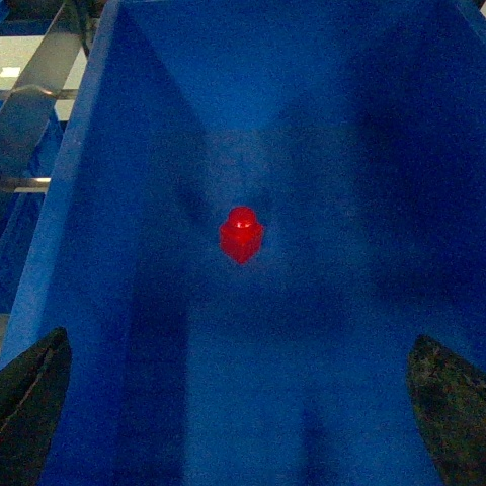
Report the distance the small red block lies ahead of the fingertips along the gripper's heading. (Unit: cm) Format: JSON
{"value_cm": 26.6}
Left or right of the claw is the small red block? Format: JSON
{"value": "right"}
